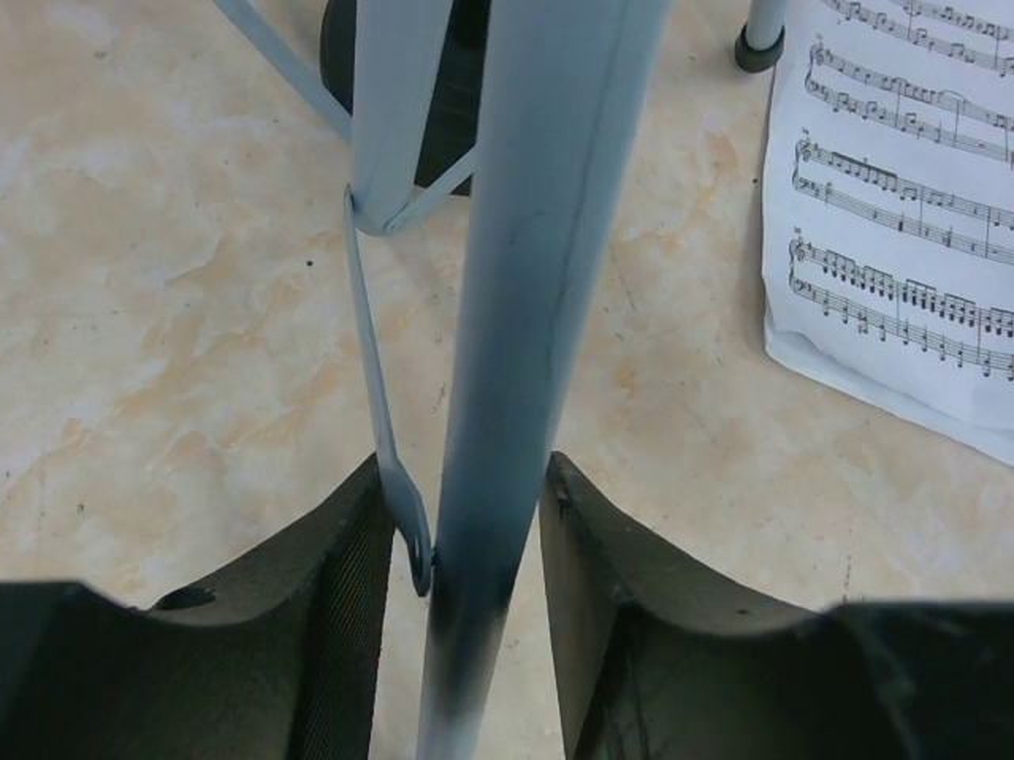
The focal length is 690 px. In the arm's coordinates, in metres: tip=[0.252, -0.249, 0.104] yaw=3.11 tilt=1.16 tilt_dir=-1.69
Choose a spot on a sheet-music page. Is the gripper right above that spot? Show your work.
Sheet-music page: pixel (948, 157)
Spot straight below the gripper: (467, 468)
Error right in the image ≈ 0.245 m
Error up in the image ≈ 0.167 m
Image right, in the arm's axes = (cos(yaw), sin(yaw)) = (cos(3.11), sin(3.11)) = (-1.000, 0.032)
Image up, in the arm's axes = (-sin(yaw), cos(yaw)) = (-0.032, -1.000)
Move = error right × image right + error up × image up = 0.245 × (-1.000, 0.032) + 0.167 × (-0.032, -1.000) = (-0.250, -0.159) m
Goal = tip + move = (0.252, -0.249) + (-0.250, -0.159) = (0.002, -0.408) m
Distance to move = √((-0.250)² + (-0.159)²) = 0.296 m
Lined up (within 0.02 m)? 0.296 ≥ 0.02, so no
